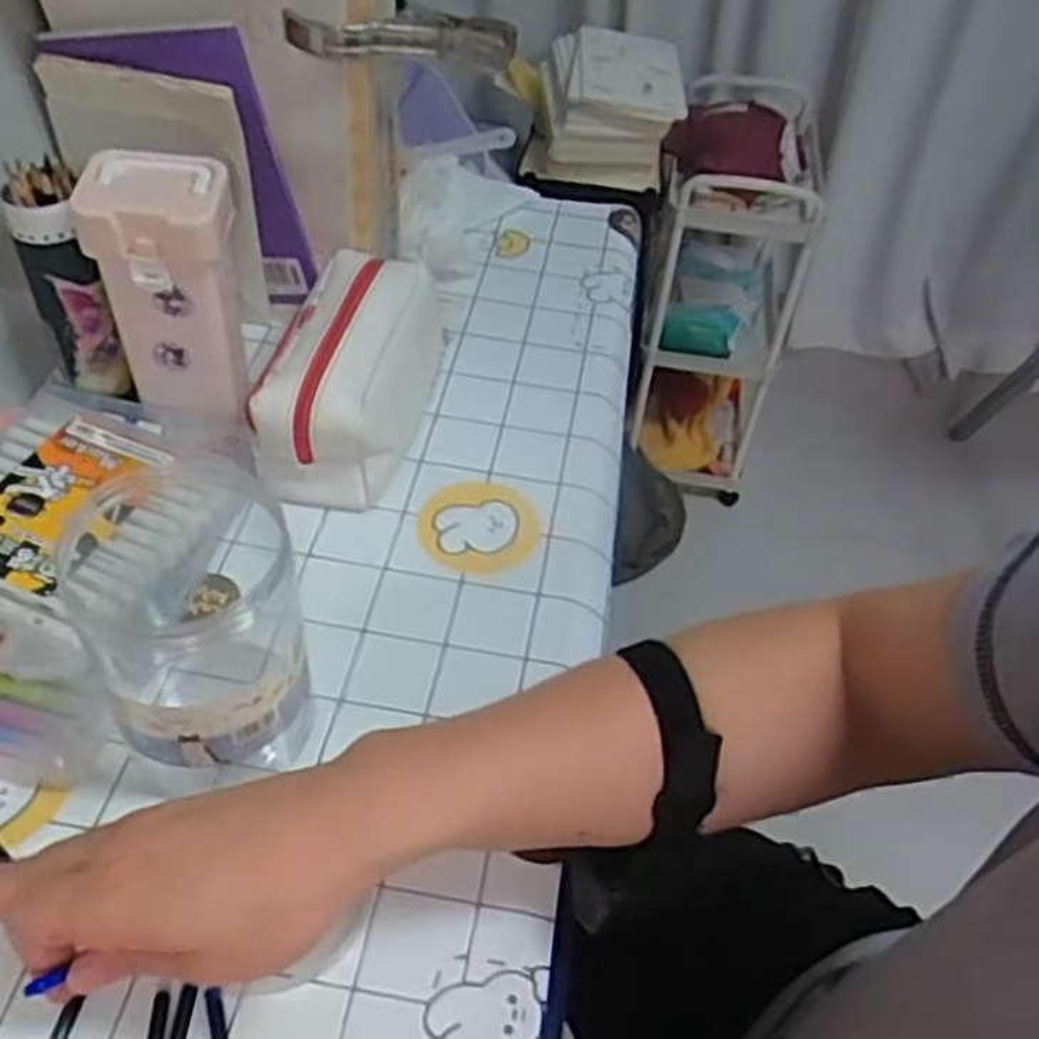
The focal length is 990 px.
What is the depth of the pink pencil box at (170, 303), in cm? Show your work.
Opposite edges: (151, 152), (172, 410)
Actual span ≈ 16.4 cm
Span in the image = √((172 − 151)² + (410 − 152)²) = 259 px
Distance from the camera = focal length × actual span ÷ span in the image = 990 × 16.4 ÷ 259 = 62.7 cm
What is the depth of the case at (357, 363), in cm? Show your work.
Opposite edges: (420, 264), (283, 500)
Actual span ≈ 18.8 cm
Span in the image = √((420 − 283)² + (500 − 264)²) = 273 px
Distance from the camera = focal length × actual span ÷ span in the image = 990 × 18.8 ÷ 273 = 68.2 cm
